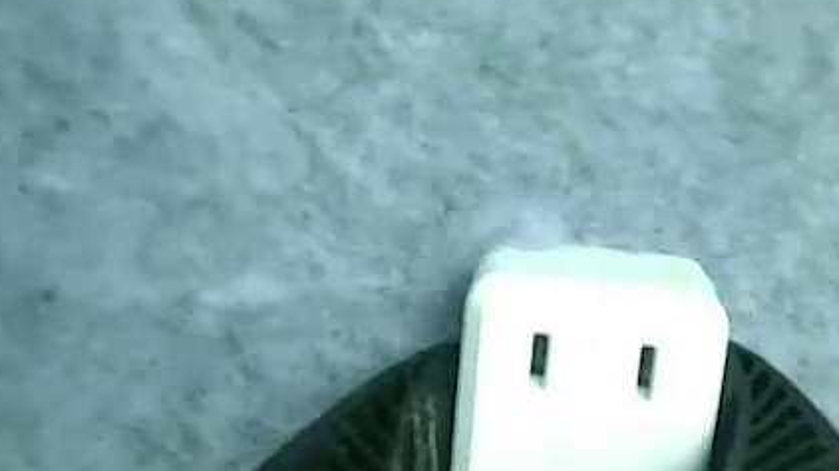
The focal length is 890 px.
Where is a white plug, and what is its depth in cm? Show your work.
Location: (593, 344)
Edges: (455, 449), (702, 469)
Size in pixels = sqrt((702 - 455)^2 + (469 - 449)^2) = 248 px
Actual size ≈ 3.2 cm
Distance = focal length * actual size / size in pixels = 890 * 3.2 / 248 = 11.5 cm
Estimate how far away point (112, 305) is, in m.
0.136
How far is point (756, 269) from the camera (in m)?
0.139
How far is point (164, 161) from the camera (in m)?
0.130
